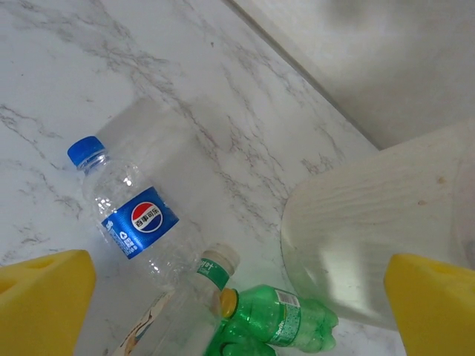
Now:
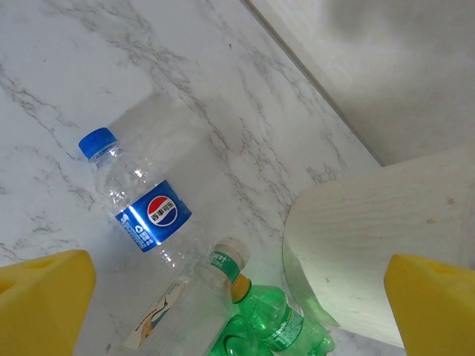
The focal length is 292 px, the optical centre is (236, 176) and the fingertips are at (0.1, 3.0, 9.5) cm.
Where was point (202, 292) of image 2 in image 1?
[188, 302]
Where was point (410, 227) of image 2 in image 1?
[403, 210]
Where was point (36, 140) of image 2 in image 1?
[19, 153]
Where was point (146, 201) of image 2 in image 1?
[130, 207]
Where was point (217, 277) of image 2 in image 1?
[203, 285]
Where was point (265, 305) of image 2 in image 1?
[261, 305]
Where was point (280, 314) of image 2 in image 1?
[276, 313]
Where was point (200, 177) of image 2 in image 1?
[189, 179]
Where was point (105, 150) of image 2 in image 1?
[92, 157]
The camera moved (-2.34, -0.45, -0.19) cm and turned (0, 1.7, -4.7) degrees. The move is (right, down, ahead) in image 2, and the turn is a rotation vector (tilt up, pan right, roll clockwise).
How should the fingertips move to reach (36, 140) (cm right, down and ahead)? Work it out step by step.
Same point in image 1: (19, 153)
Lens distortion: small
Corrected for the turn = (19, 153) rotated by (0, -1.7, 4.7) degrees = (8, 134)
Disparity in x = 8 - 36 = -28 px
Pixels from centre = 8 - 236 = -228 px
Depth = (focal length * move right - pixels from centre * move ahead) / disparity = (292 * (-2.34) - (-228) * (-0.19)) / (-28) = (-683.28 - 43.32) / (-28) = -726.6 / (-28) = 25.9 cm
Right of the camera ≈ -18.0 cm
Down from the camera ≈ -3.3 cm
From the fingertips = (right, down, depth) - fingertips = (-18.0, -3.3, 25.9) - (0.1, 3.0, 9.5) = (-18.1, -6.3, 16.4) cm
Would closing now pinch that exact spot? no
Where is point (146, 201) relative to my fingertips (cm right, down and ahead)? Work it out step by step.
Same point in image 1: (130, 207)
Lens distortion: small
Corrected for the turn = (130, 207) rotated by (0, -1.7, 4.7) degrees = (118, 198)
Disparity in x = 118 - 146 = -28 px
Pixels from centre = 118 - 236 = -118 px
Depth = (focal length * move right - pixels from centre * move ahead) / disparity = (292 * (-2.34) - (-118) * (-0.19)) / (-28) = (-683.28 - 22.42) / (-28) = -705.7 / (-28) = 25.2 cm
Right of the camera = (x - centre x) * depth / focal length = (146 - 236) * 25.2 / 292 = -7.8 cm
Down from the camera = (y - centre y) * depth / focal length = (201 - 176) * 25.2 / 292 = 2.2 cm
From the fingertips = (right, down, depth) - fingertips = (-7.8, 2.2, 25.2) - (0.1, 3.0, 9.5) = (-7.9, -0.8, 15.7) cm
Would closing now pinch that exact spot? no
